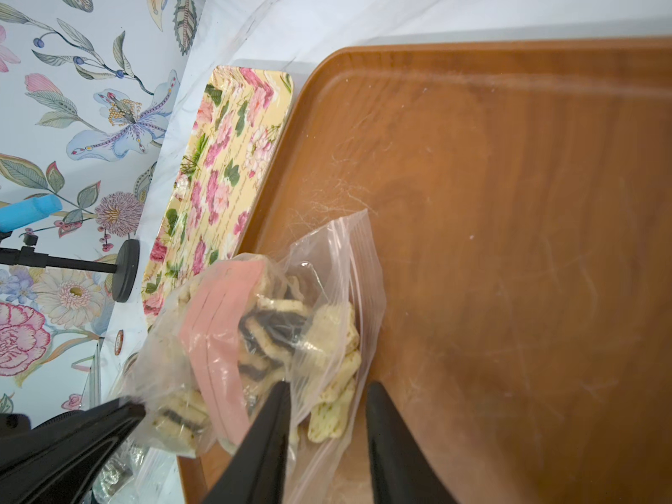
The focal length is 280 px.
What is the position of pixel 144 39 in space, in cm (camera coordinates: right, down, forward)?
(-34.7, -35.9, 48.5)

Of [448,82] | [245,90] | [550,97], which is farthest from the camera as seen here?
[245,90]

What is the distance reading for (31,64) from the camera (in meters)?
0.42

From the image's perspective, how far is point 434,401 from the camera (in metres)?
0.11

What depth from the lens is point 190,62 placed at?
474mm

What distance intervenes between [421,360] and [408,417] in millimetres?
22

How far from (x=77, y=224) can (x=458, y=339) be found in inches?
27.82

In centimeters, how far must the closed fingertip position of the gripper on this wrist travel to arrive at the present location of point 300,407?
2.5

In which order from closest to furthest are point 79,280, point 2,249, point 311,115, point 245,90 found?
1. point 311,115
2. point 245,90
3. point 2,249
4. point 79,280

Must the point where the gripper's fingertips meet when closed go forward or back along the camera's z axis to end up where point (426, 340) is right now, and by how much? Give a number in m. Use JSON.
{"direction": "forward", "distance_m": 0.018}

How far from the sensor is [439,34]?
0.14 m

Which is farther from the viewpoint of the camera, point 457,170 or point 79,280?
point 79,280

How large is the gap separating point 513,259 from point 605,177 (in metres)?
0.03

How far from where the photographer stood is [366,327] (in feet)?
0.42

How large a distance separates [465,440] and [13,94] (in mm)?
702

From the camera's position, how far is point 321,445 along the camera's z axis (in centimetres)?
13.4

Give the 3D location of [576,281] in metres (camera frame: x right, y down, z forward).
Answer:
(0.072, 0.008, 0.087)

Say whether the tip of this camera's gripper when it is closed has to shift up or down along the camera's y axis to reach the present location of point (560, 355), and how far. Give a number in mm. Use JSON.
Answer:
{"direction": "up", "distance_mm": 19}

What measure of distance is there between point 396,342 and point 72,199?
670mm

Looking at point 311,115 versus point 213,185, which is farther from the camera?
point 213,185

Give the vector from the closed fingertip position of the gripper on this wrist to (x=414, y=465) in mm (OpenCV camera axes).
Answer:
(20, -3, -33)

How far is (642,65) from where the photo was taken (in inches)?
3.20

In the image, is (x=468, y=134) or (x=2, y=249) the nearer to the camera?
(x=468, y=134)

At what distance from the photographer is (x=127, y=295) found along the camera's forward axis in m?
0.49

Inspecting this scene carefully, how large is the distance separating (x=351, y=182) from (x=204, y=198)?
0.21 metres

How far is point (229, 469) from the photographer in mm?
63

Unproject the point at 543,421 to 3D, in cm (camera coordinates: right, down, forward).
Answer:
(6.2, 4.7, 8.8)
